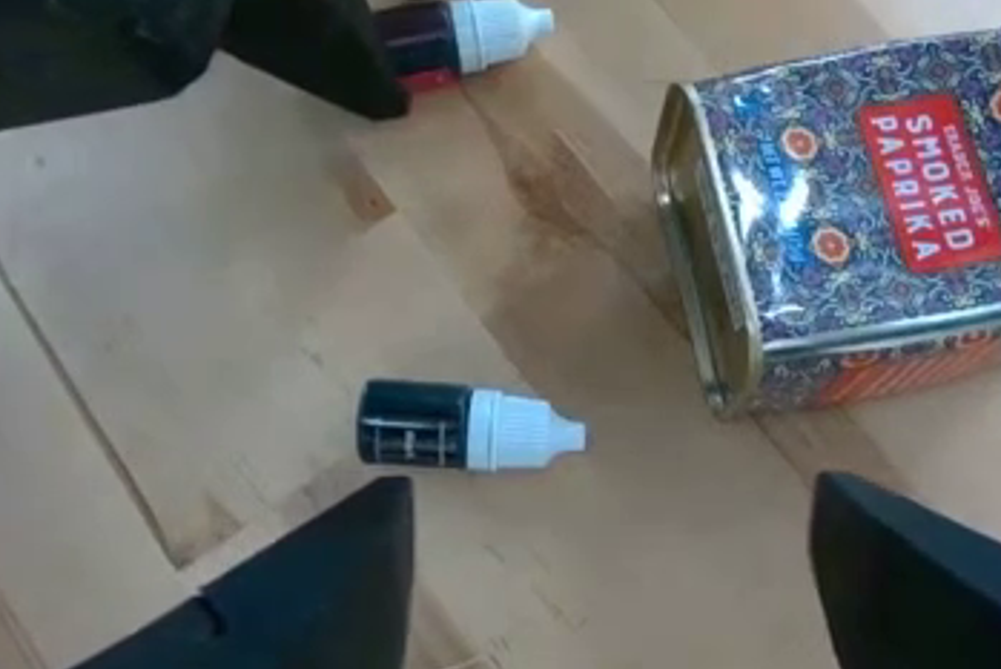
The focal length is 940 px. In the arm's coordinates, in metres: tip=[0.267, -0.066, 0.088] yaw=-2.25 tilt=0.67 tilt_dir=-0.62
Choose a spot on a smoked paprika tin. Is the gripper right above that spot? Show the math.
Smoked paprika tin: pixel (904, 242)
Spot straight below the gripper: (613, 593)
Offset right in the picture ~ 0.057 m
Offset up in the picture ~ 0.063 m
Picture right, in the arm's axes = (cos(yaw), sin(yaw)) = (cos(-2.25), sin(-2.25)) = (-0.628, -0.778)
Picture up, in the arm's axes = (-sin(yaw), cos(yaw)) = (0.778, -0.628)
Move = offset right * picture right + offset up * picture up = 0.057 * (-0.628, -0.778) + 0.063 * (0.778, -0.628) = (0.013, -0.084) m
Target = tip + move = (0.267, -0.066) + (0.013, -0.084) = (0.280, -0.150) m
Distance to move = sqrt(0.013**2 + (-0.084)**2) = 0.085 m
Lined up (within 0.02 m)? 0.085 >= 0.02, so no
